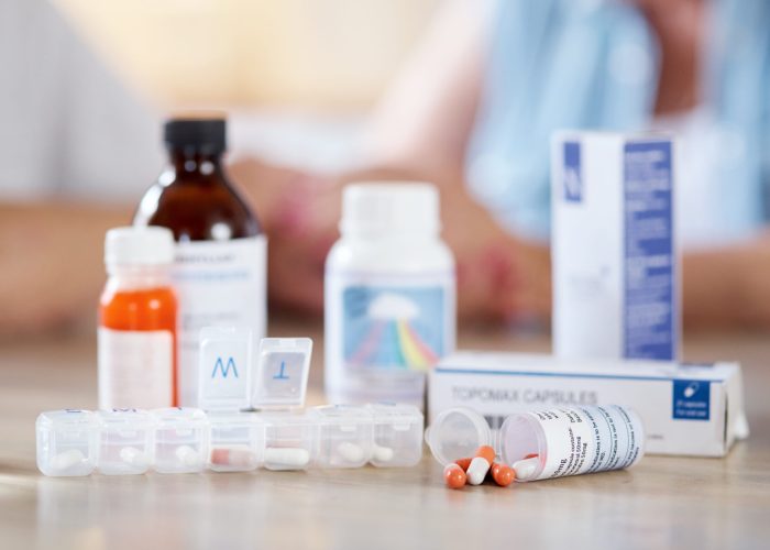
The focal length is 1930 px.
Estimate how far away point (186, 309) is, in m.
0.860
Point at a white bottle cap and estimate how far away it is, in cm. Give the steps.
Location: (391, 208)
Endpoints: (342, 209), (438, 208)
Size in the image = √((438 − 342)² + (209 − 208)²) = 96 px
Real size ≈ 4.5 cm
Depth = focal length × real size ÷ size in the image = 1930 × 4.5 ÷ 96 = 90.5 cm
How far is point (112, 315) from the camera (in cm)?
82.7
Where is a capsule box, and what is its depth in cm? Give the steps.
Location: (633, 385)
Endpoints: (430, 374), (743, 411)
Size in the image = √((743 − 430)² + (411 − 374)²) = 315 px
Real size ≈ 13.5 cm
Depth = focal length × real size ÷ size in the image = 1930 × 13.5 ÷ 315 = 82.7 cm
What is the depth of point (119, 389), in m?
0.826
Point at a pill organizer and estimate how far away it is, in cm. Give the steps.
Location: (228, 440)
Endpoints: (40, 443), (419, 437)
Size in the image = √((419 − 40)² + (443 − 437)²) = 379 px
Real size ≈ 15.3 cm
Depth = focal length × real size ÷ size in the image = 1930 × 15.3 ÷ 379 = 77.9 cm
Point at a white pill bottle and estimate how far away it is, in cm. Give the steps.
Location: (388, 295)
Endpoints: (375, 400), (397, 183)
Size in the image = √((397 − 375)² + (400 − 183)²) = 218 px
Real size ≈ 10.1 cm
Depth = focal length × real size ÷ size in the image = 1930 × 10.1 ÷ 218 = 89.4 cm
